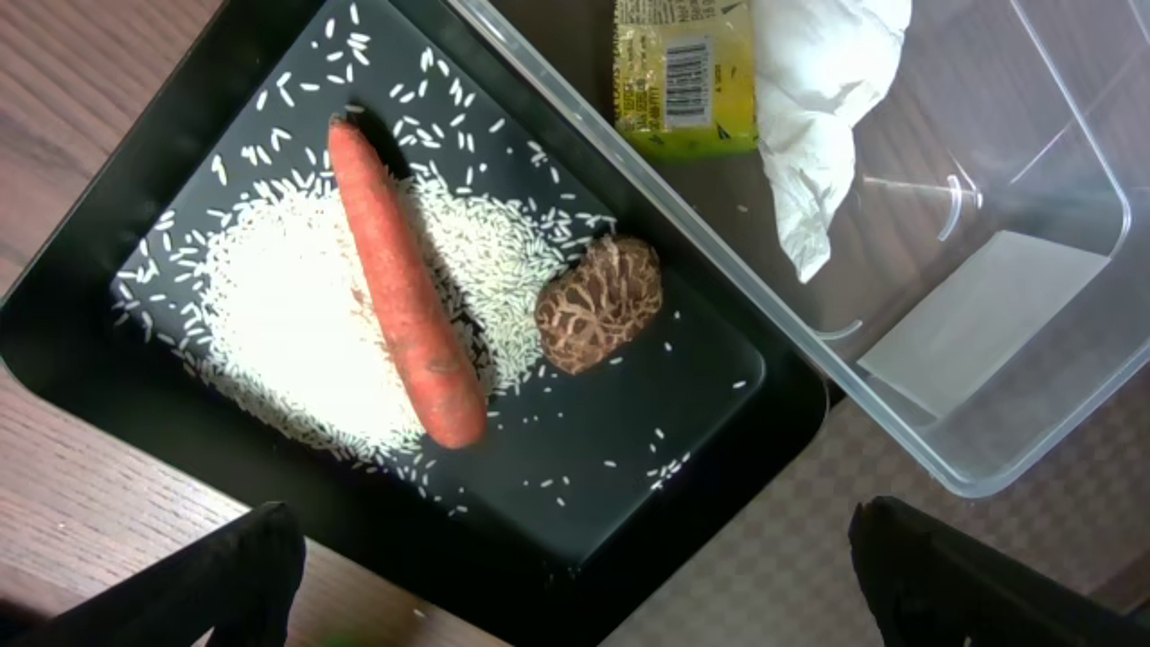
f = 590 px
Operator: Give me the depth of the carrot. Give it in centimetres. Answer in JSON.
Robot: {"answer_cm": 22.9}
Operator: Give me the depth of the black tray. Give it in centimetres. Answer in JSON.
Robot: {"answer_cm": 30.9}
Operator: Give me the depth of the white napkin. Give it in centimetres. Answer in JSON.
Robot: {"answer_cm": 21.8}
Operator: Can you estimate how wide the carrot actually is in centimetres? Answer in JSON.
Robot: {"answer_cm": 2.2}
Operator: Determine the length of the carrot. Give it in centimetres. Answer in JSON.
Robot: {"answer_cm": 13.3}
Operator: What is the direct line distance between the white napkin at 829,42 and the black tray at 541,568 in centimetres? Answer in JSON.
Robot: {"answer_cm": 27.7}
